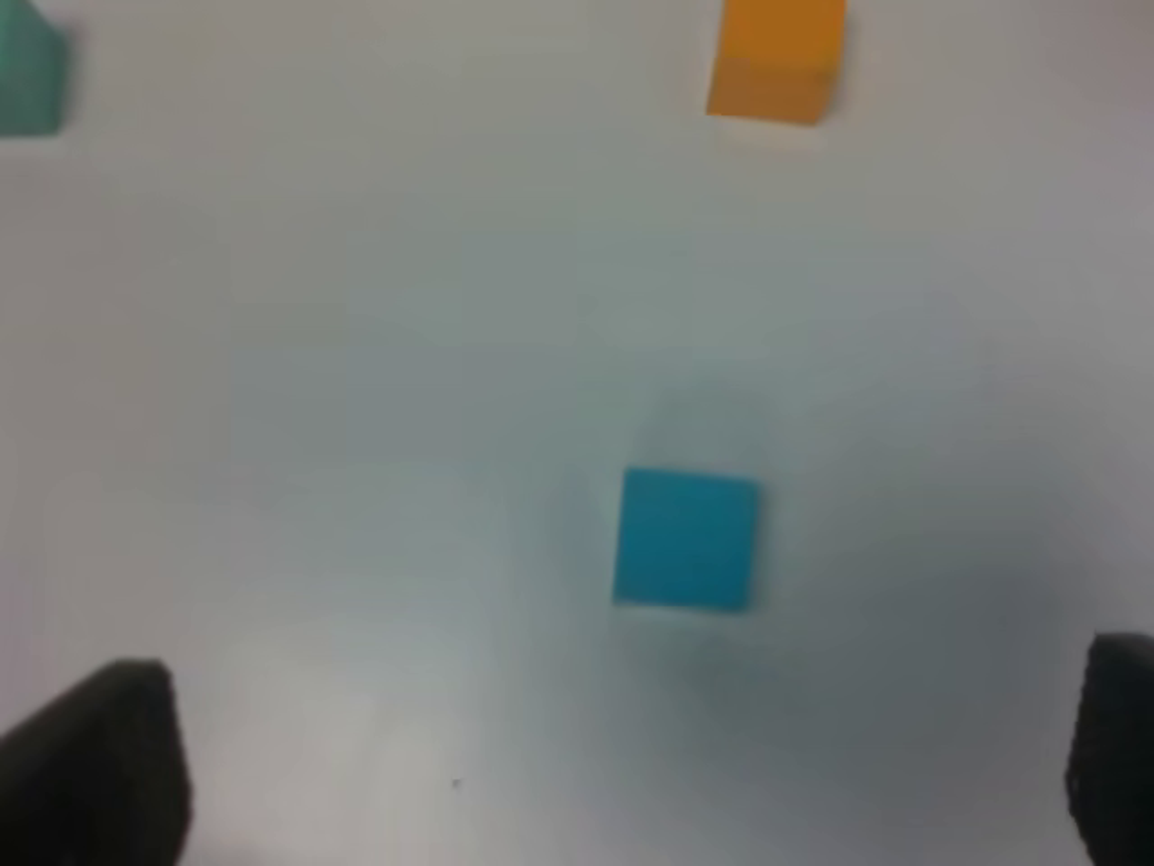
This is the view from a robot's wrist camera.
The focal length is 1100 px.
The blue cube at pixel (686, 538) is at a depth of 0.334 m.
Side to side, the width of the blue cube at pixel (686, 538) is about 0.043 m.
The distance from the camera to the orange cube at pixel (776, 60) is 0.375 m.
